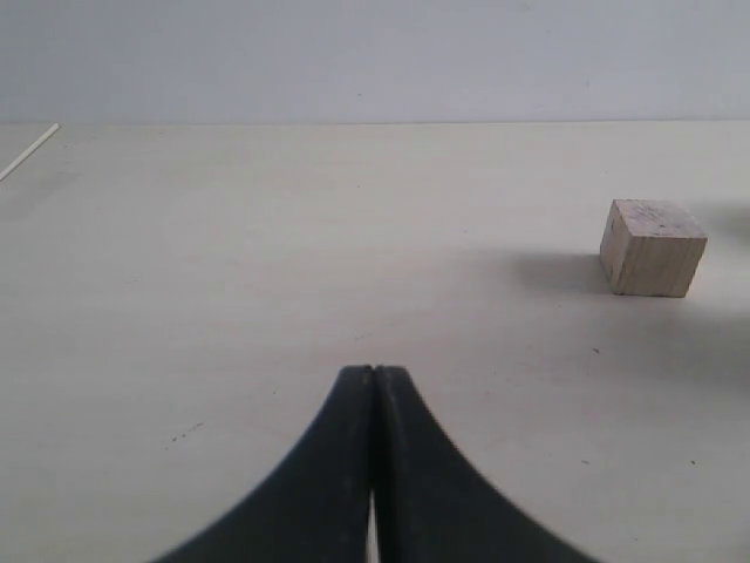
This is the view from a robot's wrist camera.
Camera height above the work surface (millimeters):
266
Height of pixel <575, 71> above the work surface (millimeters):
58
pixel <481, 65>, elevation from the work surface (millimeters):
66
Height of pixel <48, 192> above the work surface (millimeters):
0
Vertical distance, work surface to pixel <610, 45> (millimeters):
86
